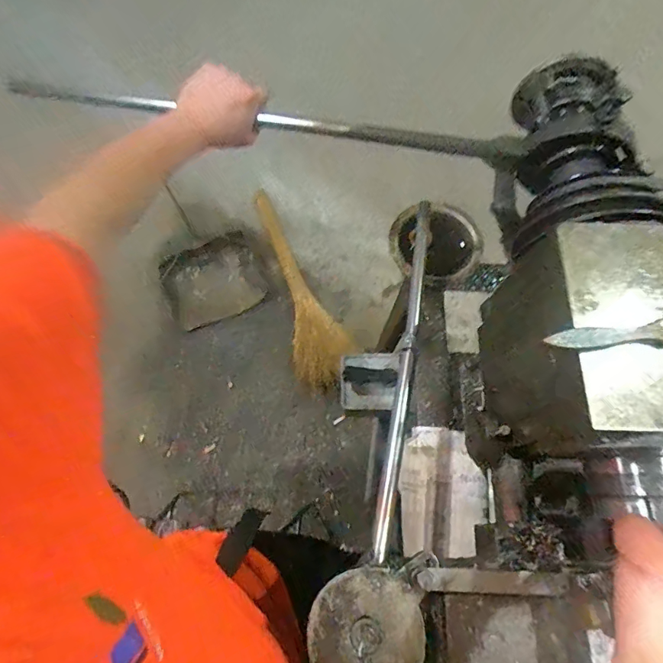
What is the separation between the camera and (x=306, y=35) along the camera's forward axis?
27.25 inches

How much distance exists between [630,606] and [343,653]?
22.4 cm

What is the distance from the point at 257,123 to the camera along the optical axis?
1.734 ft

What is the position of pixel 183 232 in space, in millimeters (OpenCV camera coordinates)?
(-465, -311, 1380)

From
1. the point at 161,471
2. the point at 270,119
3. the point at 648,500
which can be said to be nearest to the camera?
the point at 648,500

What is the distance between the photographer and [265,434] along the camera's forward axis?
1.331m

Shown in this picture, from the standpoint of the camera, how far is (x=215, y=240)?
1455 mm

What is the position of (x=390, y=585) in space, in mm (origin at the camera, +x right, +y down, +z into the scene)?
(53, 227, 393)

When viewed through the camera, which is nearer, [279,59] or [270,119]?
[270,119]

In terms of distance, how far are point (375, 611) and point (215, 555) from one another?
0.198 metres

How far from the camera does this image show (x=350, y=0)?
2.168 feet

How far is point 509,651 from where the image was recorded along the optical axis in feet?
1.258

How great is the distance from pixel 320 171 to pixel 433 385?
3.448ft

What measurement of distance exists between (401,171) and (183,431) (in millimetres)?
1066

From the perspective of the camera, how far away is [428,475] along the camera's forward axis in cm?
58.8

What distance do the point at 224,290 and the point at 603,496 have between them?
50.60 inches

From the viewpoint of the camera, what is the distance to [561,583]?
0.389 meters

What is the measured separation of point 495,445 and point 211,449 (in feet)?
3.214

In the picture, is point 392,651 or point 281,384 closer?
point 392,651

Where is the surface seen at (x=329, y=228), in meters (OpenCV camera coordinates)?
(-0.007, -0.381, 1.614)

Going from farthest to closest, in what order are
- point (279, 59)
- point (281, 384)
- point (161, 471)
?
point (281, 384) → point (161, 471) → point (279, 59)

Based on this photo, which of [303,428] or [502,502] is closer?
[502,502]

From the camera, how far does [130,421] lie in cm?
125.9
